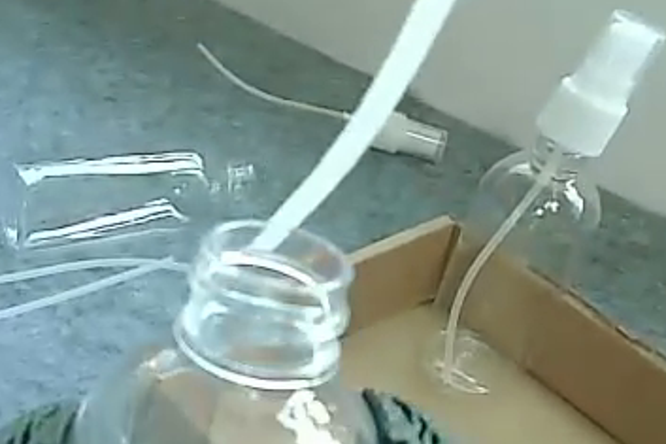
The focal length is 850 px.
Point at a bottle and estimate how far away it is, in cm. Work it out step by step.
Pixel: (534, 208)
Endpoints: (450, 386), (629, 16)
Span in pixels = √((629 − 450)² + (386 − 16)²) = 411 px
True span ≈ 14.9 cm
Distance = focal length × true span / span in pixels = 850 × 14.9 / 411 = 30.8 cm
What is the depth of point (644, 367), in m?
0.305
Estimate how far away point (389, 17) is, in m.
0.515
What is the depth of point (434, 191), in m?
0.443
